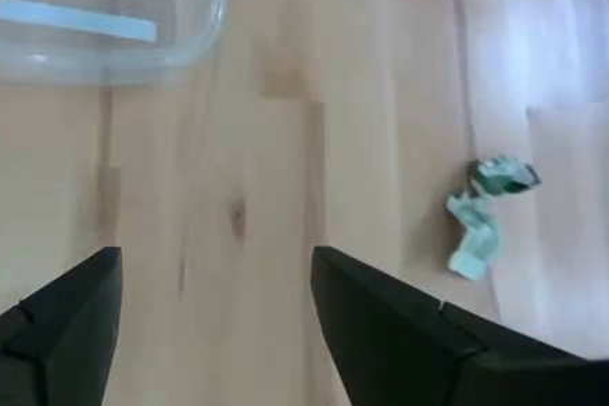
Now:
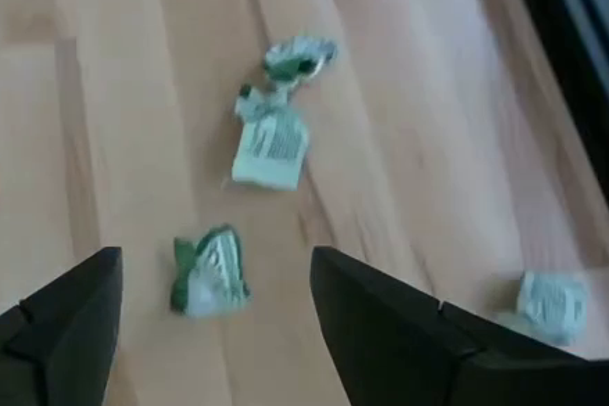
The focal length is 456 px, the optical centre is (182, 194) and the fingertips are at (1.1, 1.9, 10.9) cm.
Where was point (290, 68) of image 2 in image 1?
[500, 184]
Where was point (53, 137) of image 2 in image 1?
[296, 191]
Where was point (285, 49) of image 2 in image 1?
[497, 166]
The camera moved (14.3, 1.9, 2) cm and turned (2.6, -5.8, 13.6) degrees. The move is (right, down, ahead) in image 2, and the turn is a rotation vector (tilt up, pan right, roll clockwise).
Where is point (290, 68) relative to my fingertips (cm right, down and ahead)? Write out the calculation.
Match in image 1: (500, 184)
Lens distortion: small
Without the rotation = (500, 184) rotated by (-2.6, 5.8, -13.6) degrees = (562, 119)
Disparity in x = 562 − 290 = 272 px
Pixels from centre = 562 − 182 = 380 px
Depth = (focal length × move right − pixels from centre × move ahead) ÷ disparity = (456 × 14.3 − 380 × 2) ÷ 272 = (6520.8 − 760) ÷ 272 = 5760.8 ÷ 272 = 21.2 cm
Right of the camera = (x − centre x) × depth ÷ focal length = (290 − 182) × 21.2 ÷ 456 = 5.0 cm
Down from the camera = (y − centre y) × depth ÷ focal length = (68 − 194) × 21.2 ÷ 456 = -5.9 cm
Offset = (right, down, depth) − fingertips = (5.0, -5.9, 21.2) − (1.1, 1.9, 10.9) = (3.9, -7.8, 10.3) cm
Is that point where the fingertips would close? no
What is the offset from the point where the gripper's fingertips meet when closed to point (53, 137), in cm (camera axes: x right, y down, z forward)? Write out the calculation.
Match in image 1: (296, 191)
Lens distortion: small
Without the rotation = (296, 191) rotated by (-2.6, 5.8, -13.6) degrees = (344, 179)
Disparity in x = 344 − 53 = 291 px
Pixels from centre = 344 − 182 = 162 px
Depth = (focal length × move right − pixels from centre × move ahead) ÷ disparity = (456 × 14.3 − 162 × 2) ÷ 291 = (6520.8 − 324) ÷ 291 = 6196.8 ÷ 291 = 21.3 cm
Right of the camera = (x − centre x) × depth ÷ focal length = (53 − 182) × 21.3 ÷ 456 = -6.0 cm
Down from the camera = (y − centre y) × depth ÷ focal length = (137 − 194) × 21.3 ÷ 456 = -2.7 cm
Offset = (right, down, depth) − fingertips = (-6.0, -2.7, 21.3) − (1.1, 1.9, 10.9) = (-7.1, -4.6, 10.4) cm
Is that point where the fingertips would close? no
